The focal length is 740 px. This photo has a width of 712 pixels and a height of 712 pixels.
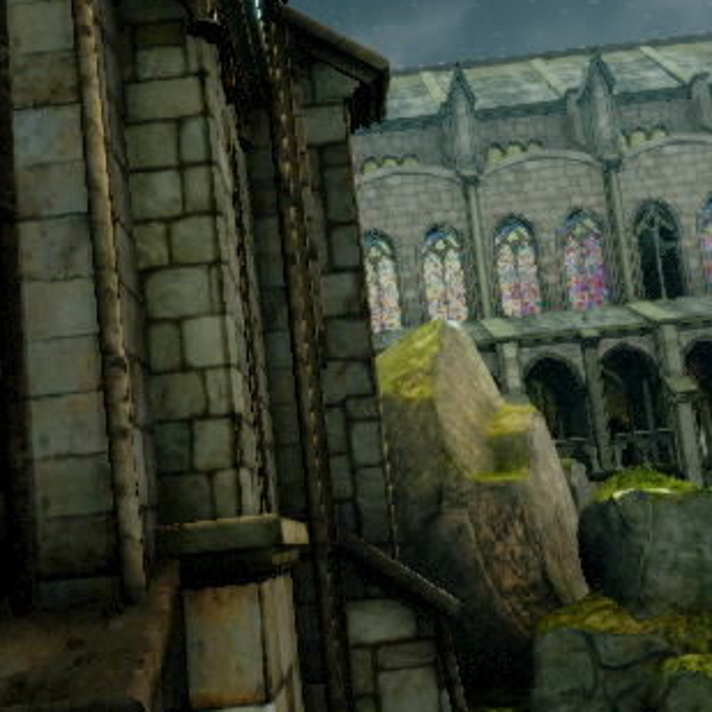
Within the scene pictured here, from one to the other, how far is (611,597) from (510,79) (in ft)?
127

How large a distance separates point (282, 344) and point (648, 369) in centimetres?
2583

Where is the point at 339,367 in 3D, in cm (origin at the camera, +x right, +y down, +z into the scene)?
(-12, 11, 562)

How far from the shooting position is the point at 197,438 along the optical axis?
12.6 feet

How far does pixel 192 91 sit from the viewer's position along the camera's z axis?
4.33 m

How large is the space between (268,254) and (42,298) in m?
2.27

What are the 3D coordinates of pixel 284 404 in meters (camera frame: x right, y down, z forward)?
(-0.53, 0.37, 5.39)

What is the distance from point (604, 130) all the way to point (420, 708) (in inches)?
1291

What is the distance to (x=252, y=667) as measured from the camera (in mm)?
3469

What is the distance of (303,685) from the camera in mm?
4814

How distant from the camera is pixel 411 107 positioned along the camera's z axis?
3966 centimetres

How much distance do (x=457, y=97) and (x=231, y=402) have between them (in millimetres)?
32722

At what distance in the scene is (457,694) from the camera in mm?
4945

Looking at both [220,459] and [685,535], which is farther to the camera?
[685,535]

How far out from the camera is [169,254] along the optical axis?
4096 millimetres

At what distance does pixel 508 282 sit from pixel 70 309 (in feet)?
151

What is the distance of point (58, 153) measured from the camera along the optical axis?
3820mm

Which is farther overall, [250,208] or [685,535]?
[685,535]

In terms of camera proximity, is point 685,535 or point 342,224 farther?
point 685,535

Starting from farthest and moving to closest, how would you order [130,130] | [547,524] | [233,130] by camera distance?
[547,524] → [233,130] → [130,130]

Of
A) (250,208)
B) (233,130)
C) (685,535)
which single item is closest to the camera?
(233,130)

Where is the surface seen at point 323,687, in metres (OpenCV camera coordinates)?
(-0.23, 2.33, 4.88)

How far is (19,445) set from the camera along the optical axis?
3421 millimetres
